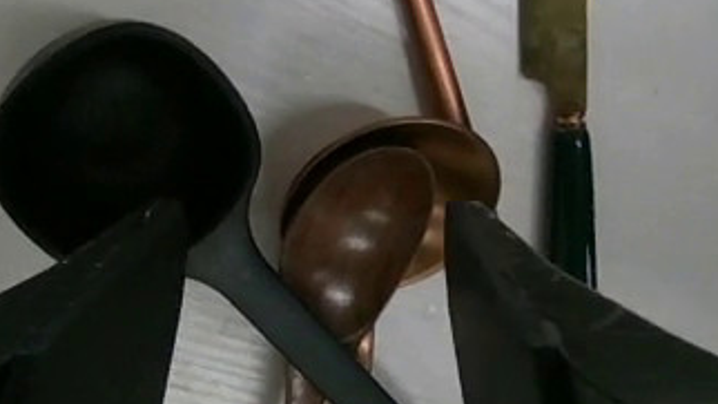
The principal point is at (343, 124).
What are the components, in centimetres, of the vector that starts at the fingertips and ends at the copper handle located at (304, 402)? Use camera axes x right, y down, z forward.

[-0.3, 4.6, 4.6]

